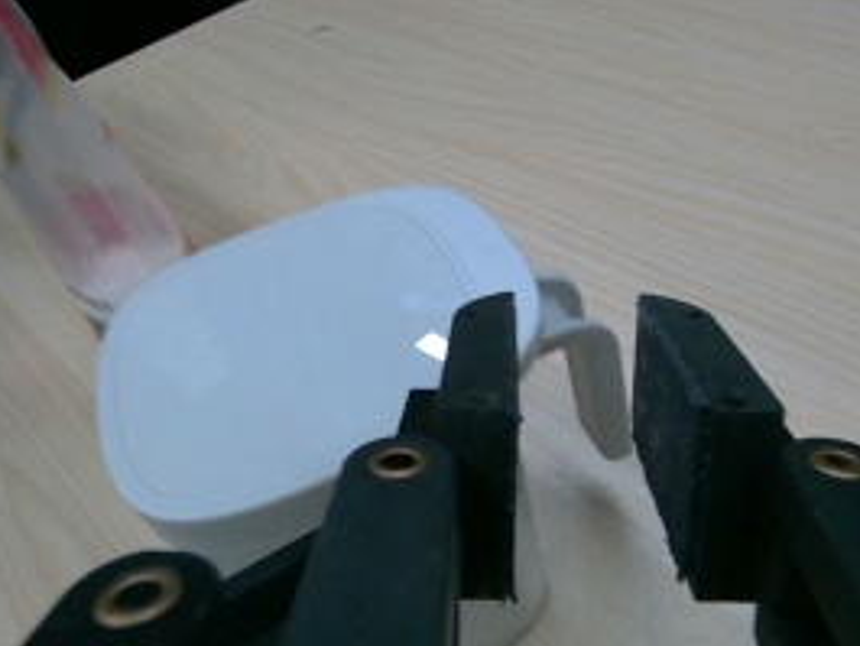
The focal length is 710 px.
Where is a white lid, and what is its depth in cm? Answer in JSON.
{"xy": [264, 365], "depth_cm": 15.1}
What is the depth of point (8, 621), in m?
0.227
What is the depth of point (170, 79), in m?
0.489
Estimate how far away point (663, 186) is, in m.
0.342
